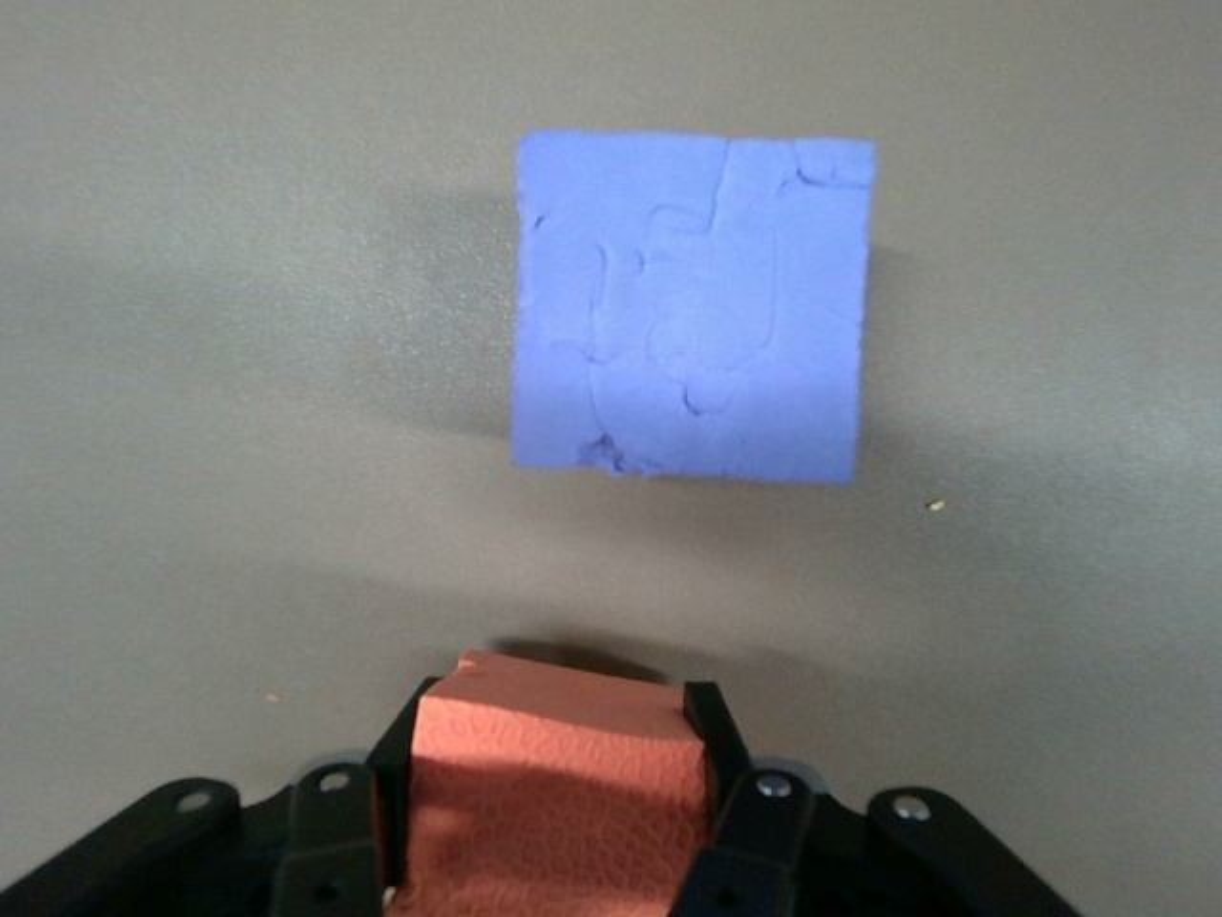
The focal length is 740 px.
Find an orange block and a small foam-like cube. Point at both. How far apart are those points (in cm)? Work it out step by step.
Orange block: at (558, 778), depth ≈ 12.8 cm
Small foam-like cube: at (694, 266), depth ≈ 12.9 cm
Difference across the image ≈ 9.2 cm
Depth difference = 12.9 - 12.8 = 0.1 cm
Total distance = √(difference across the image² + depth difference²) = √(9.2² + 0.1²) = 9.2 cm
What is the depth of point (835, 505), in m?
0.191
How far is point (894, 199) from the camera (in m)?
0.182
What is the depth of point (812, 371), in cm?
13.0
